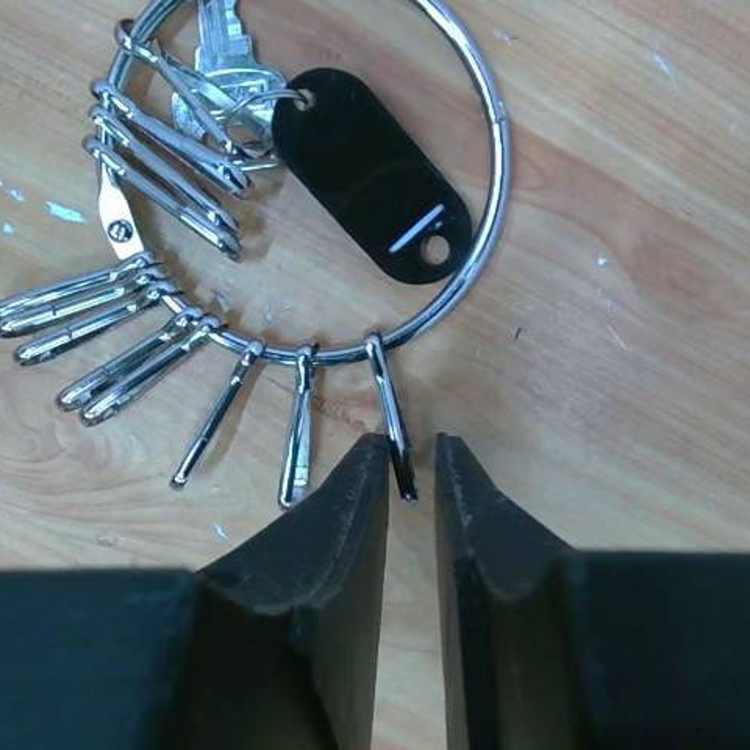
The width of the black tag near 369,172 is 0.02 meters.
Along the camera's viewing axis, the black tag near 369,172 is 0.13 meters out.
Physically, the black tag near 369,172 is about 0.04 meters in length.
